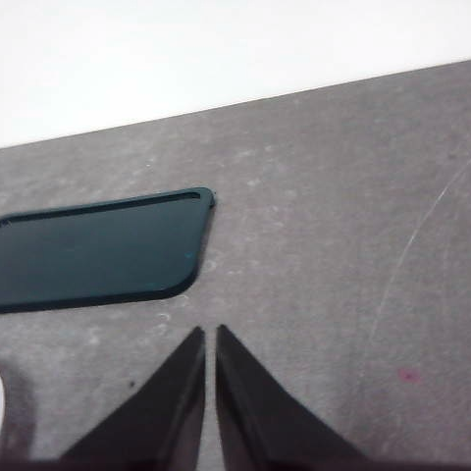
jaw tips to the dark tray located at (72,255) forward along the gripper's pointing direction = 276 millimetres
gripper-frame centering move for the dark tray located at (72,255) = left: 128 millimetres, down: 97 millimetres
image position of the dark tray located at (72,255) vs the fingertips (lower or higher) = higher
